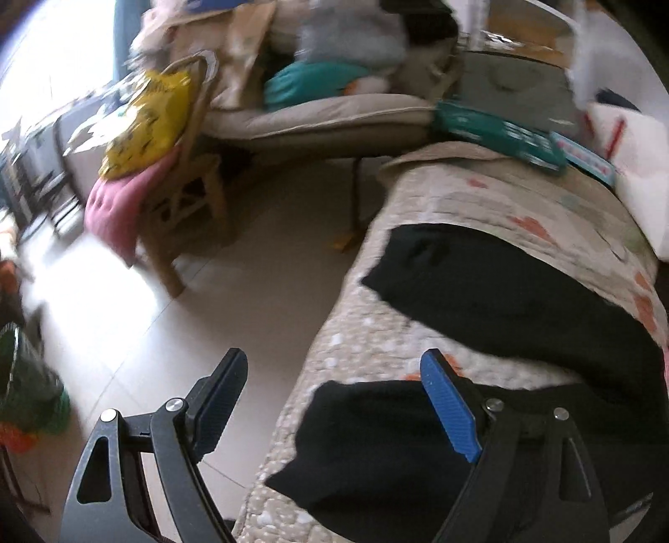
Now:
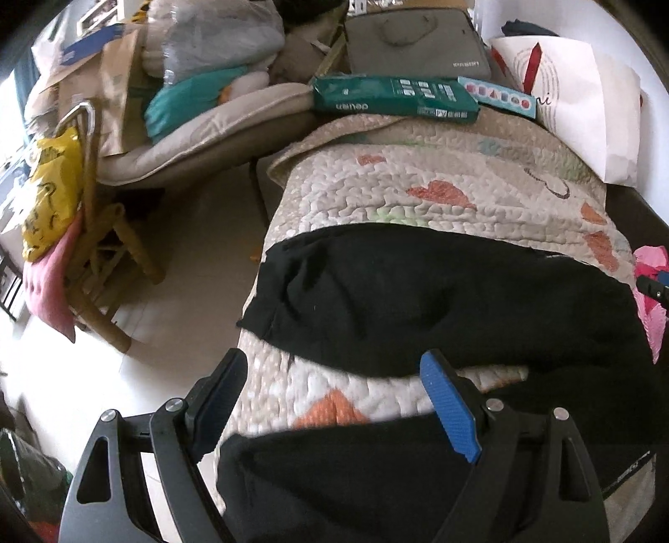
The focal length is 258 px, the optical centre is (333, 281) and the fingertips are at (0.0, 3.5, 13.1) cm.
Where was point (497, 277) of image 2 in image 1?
[571, 305]
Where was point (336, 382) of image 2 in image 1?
[449, 349]
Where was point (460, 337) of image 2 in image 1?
[543, 339]
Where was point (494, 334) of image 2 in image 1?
[566, 346]
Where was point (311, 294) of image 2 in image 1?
[434, 272]
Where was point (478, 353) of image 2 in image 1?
[552, 358]
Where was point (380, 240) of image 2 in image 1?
[490, 247]
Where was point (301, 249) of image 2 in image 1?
[427, 235]
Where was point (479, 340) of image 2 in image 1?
[555, 346]
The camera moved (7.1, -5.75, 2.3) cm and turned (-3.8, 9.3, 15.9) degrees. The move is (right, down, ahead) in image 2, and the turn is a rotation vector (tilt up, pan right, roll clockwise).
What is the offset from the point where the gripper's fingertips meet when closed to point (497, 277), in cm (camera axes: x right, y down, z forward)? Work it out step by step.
Match in image 1: (571, 305)
Lens distortion: too large to triangulate
Estimated depth ≈ 22.8 cm
Right of the camera ≈ 17.1 cm
Down from the camera ≈ -0.4 cm
Offset = (right, down, depth) − fingertips = (17.1, -0.4, 22.8) − (0.0, 3.5, 13.1) = (17.1, -3.9, 9.7) cm
Between the fingers? no
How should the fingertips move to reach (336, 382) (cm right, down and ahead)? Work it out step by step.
Match in image 1: (449, 349)
Lens distortion: noticeable, but triangulation still works here
Corrected for the turn = (449, 349) rotated by (3.8, -9.3, -15.9) degrees = (412, 301)
Shift in y = 301 − 382 = -81 px
Pixels from centre = 301 − 281 = 20 px
Depth = (focal length × move down − pixels from centre × move ahead) ÷ shift = (258 × (-5.75) − 20 × 2.3) ÷ (-81) = (-1483.5 − 46) ÷ (-81) = -1529.5 ÷ (-81) = 18.9 cm
Right of the camera ≈ 0.3 cm
Down from the camera ≈ 7.9 cm
Offset = (right, down, depth) − fingertips = (0.3, 7.9, 18.9) − (0.0, 3.5, 13.1) = (0.3, 4.4, 5.8) cm
Between the fingers? no
